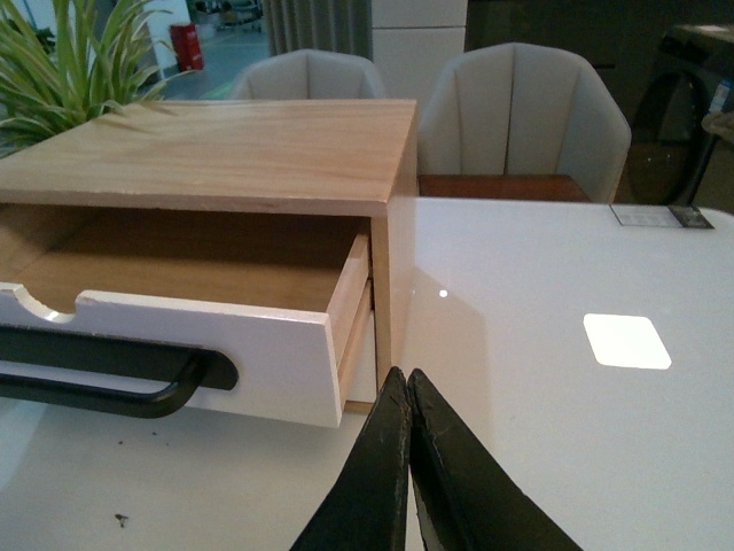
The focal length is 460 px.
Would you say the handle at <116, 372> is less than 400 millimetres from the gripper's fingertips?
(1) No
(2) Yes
(2) Yes
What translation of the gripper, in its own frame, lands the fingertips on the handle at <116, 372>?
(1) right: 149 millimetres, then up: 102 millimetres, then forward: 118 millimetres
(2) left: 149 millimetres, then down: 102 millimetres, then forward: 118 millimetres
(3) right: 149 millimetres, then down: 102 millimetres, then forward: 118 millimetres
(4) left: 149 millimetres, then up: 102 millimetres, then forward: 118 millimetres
(2) left: 149 millimetres, then down: 102 millimetres, then forward: 118 millimetres
